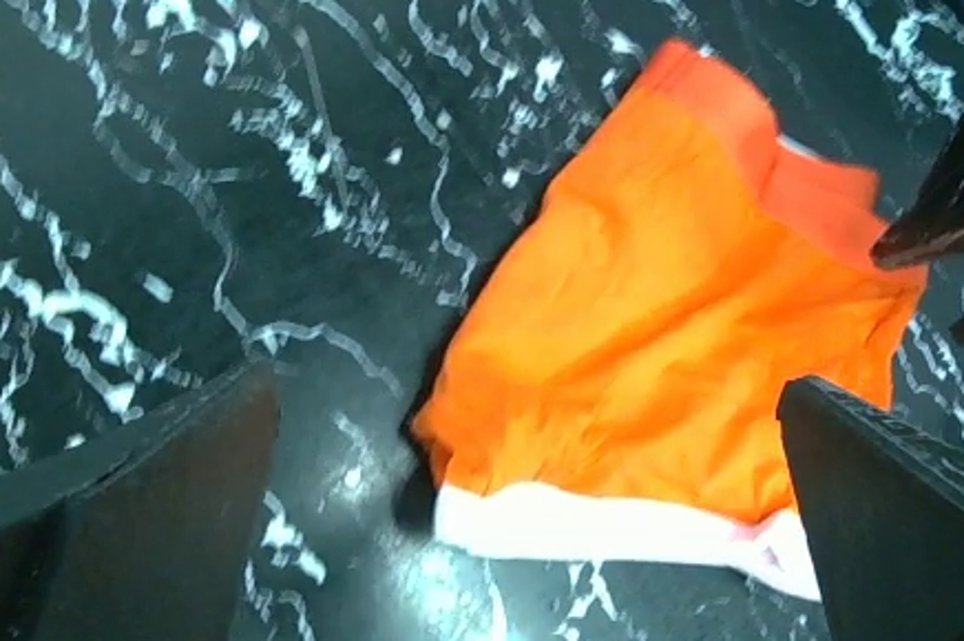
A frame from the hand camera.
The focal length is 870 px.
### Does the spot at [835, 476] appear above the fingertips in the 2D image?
no

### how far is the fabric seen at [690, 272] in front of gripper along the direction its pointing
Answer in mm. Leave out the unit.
148

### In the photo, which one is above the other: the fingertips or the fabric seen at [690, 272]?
the fabric seen at [690, 272]

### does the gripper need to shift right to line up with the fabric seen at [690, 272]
yes

